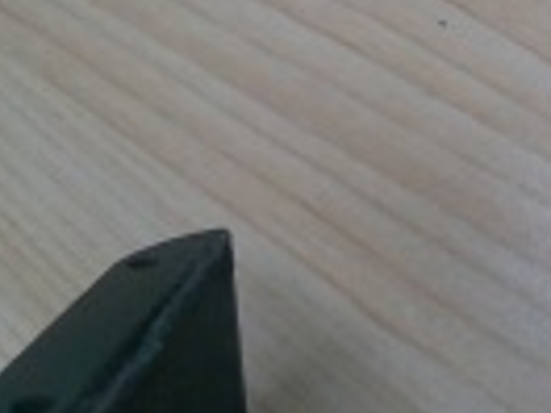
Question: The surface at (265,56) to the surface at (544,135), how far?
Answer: about 4 cm

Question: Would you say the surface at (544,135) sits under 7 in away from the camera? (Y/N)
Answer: Y

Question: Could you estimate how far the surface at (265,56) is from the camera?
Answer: about 14 cm

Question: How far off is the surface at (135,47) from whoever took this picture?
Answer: about 14 cm

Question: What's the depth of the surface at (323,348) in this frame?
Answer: about 11 cm

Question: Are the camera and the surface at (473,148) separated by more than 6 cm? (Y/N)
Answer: Y

